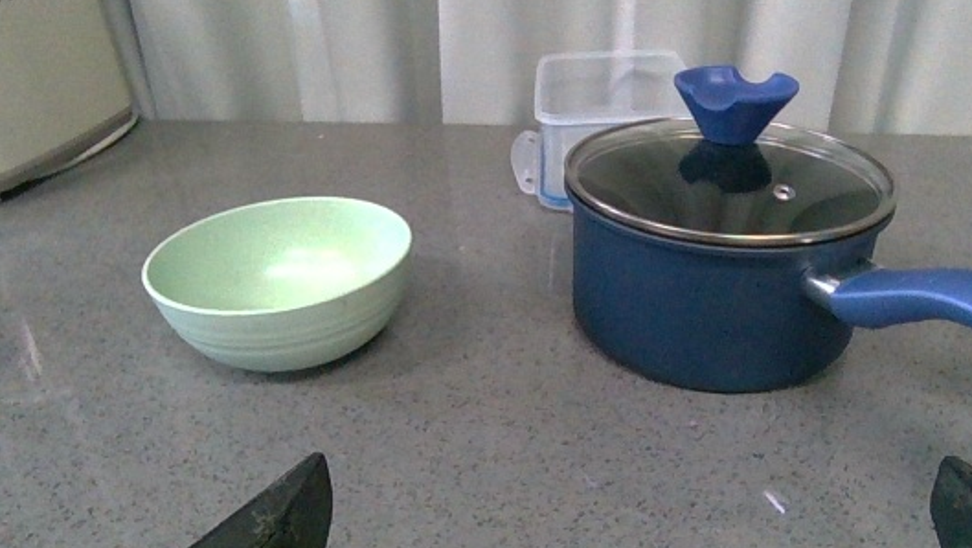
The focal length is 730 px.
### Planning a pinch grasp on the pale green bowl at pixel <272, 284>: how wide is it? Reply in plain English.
I'd estimate 124 mm.

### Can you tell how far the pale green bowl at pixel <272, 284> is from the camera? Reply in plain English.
The pale green bowl at pixel <272, 284> sits about 429 mm away.

